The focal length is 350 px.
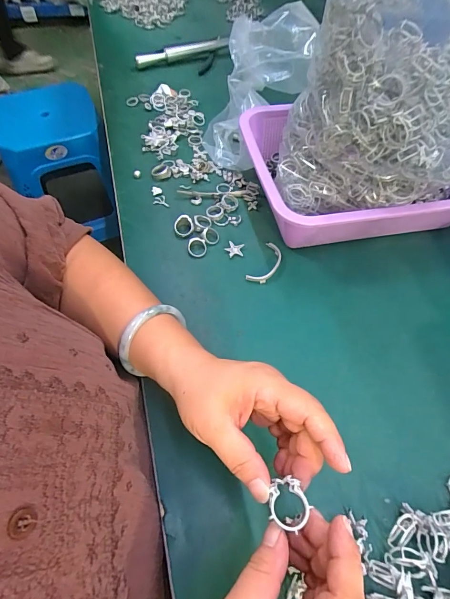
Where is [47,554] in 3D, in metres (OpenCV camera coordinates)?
(-0.088, 0.127, 0.172)

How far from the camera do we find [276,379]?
23.2cm

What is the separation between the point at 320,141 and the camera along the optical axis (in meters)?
0.359

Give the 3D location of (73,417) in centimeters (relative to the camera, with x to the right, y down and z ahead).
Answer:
(-9.0, 7.0, 20.6)

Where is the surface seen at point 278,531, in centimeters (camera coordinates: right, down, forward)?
(3.2, 14.0, 20.9)

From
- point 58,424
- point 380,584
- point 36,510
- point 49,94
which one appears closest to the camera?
point 36,510

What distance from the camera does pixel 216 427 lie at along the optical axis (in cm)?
22.9

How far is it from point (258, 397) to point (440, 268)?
34.4 cm

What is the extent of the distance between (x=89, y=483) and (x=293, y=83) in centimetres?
63.7

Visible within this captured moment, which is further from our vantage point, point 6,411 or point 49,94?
point 49,94

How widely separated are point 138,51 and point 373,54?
0.543 m

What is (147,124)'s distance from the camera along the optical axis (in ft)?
1.792

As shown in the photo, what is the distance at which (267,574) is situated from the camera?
0.193 m

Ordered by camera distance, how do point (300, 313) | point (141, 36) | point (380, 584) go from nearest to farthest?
point (380, 584) → point (300, 313) → point (141, 36)

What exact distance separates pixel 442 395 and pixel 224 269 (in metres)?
0.271

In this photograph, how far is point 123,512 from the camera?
227mm

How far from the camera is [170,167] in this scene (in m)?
0.502

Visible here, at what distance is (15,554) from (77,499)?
35 mm

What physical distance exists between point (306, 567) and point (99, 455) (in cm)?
14.9

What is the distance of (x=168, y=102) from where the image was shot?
0.585 meters

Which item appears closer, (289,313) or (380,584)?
(380,584)

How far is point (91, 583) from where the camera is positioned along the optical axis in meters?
0.184

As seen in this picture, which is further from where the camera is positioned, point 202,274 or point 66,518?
point 202,274
